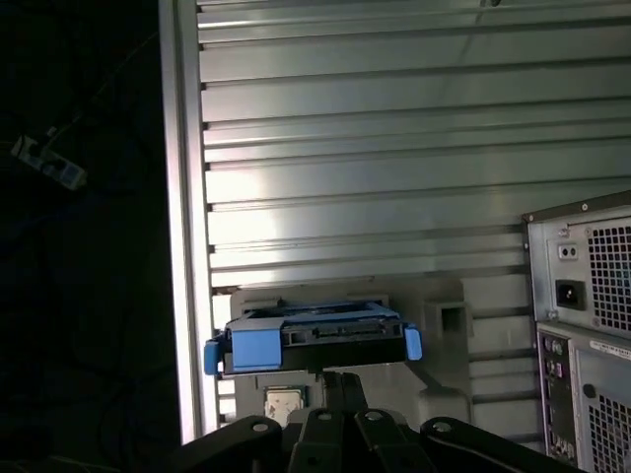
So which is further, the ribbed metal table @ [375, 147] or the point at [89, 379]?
the point at [89, 379]

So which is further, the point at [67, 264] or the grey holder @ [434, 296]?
the point at [67, 264]

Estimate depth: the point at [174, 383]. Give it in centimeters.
~117.3 cm

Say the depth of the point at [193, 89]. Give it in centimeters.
~37.5 cm

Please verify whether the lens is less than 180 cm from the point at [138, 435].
yep

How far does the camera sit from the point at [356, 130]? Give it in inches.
~14.8 in

